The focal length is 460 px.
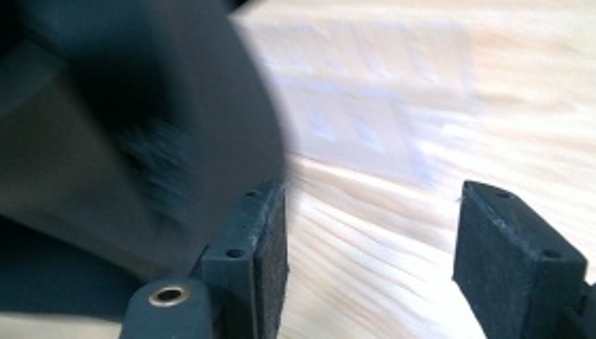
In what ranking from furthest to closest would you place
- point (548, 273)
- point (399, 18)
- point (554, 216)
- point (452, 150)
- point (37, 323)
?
point (399, 18) → point (37, 323) → point (452, 150) → point (554, 216) → point (548, 273)

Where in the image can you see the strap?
(98, 148)

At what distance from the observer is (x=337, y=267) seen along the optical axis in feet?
0.83

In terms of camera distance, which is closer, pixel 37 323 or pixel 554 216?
pixel 554 216

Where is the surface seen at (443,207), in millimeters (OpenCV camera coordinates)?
(81, 21, 251)

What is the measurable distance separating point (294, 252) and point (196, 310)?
0.21 metres

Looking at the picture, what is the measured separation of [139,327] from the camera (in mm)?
65

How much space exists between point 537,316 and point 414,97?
0.26m

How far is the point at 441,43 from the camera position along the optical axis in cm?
27.2

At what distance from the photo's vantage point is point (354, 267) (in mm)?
248

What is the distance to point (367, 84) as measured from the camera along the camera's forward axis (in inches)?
13.52

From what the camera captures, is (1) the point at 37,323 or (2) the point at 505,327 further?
(1) the point at 37,323

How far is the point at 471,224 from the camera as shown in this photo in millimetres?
94

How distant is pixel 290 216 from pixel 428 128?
0.11 m

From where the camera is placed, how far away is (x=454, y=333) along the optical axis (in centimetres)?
19.7

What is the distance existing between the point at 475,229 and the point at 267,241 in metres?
0.04

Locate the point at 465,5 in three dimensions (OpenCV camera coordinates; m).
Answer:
(0.148, -0.144, 0.407)

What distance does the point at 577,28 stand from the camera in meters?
0.32
